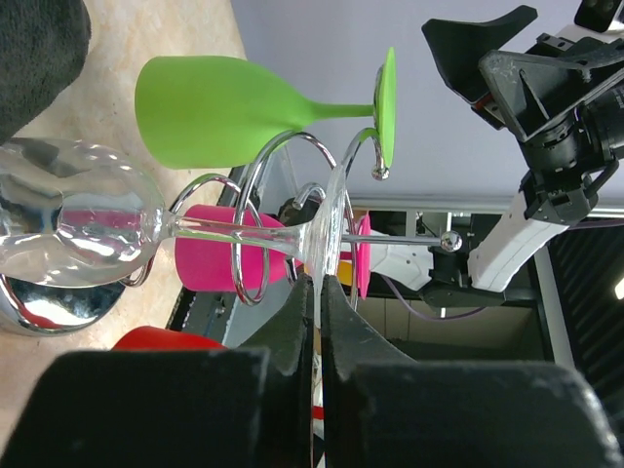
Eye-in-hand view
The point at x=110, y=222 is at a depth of 16.2cm.
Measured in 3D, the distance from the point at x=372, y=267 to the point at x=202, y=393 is 59.2cm.
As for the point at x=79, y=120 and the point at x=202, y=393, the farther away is the point at x=79, y=120.
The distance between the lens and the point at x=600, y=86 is 29.1cm.
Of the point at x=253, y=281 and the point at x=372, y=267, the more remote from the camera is the point at x=372, y=267.
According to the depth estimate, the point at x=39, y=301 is 27.3cm from the camera.
